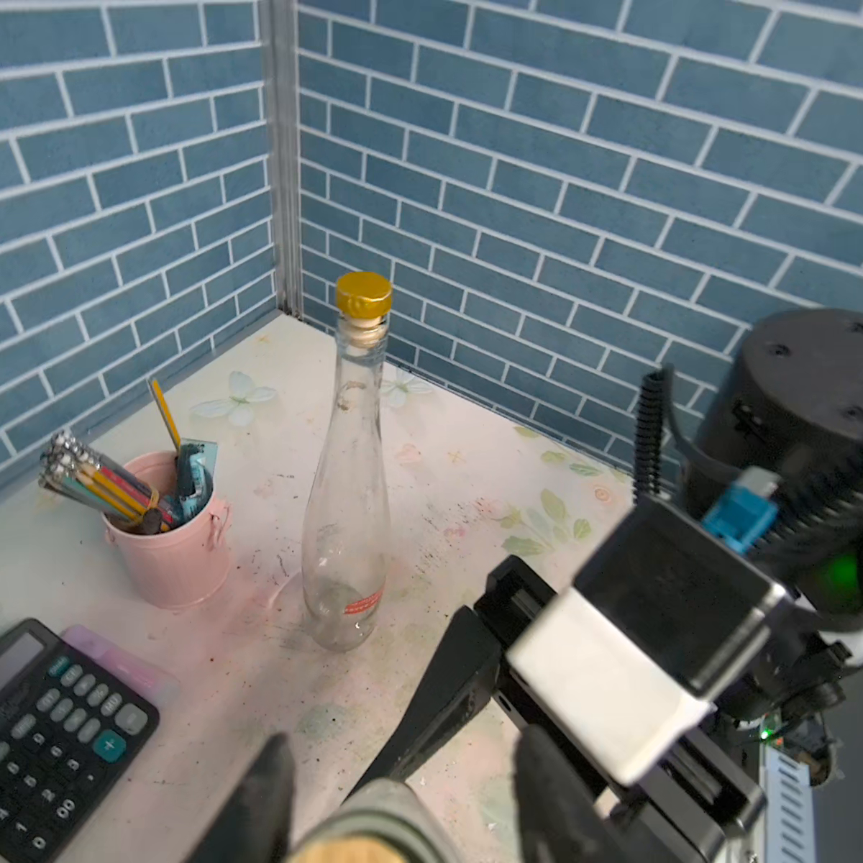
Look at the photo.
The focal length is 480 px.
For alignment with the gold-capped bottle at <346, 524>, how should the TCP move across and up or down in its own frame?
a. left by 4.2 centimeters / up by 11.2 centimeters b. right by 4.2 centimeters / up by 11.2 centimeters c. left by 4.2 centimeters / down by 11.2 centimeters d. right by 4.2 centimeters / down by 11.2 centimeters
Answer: c. left by 4.2 centimeters / down by 11.2 centimeters
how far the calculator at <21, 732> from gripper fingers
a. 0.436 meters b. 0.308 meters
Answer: a. 0.436 meters
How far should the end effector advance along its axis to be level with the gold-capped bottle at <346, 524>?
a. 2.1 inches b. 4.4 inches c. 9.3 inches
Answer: c. 9.3 inches
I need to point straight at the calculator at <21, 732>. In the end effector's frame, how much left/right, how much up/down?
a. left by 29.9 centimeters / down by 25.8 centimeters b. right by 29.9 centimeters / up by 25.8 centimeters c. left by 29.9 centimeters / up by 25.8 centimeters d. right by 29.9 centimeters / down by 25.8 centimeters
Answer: a. left by 29.9 centimeters / down by 25.8 centimeters
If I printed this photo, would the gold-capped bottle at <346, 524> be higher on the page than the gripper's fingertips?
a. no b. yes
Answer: b. yes
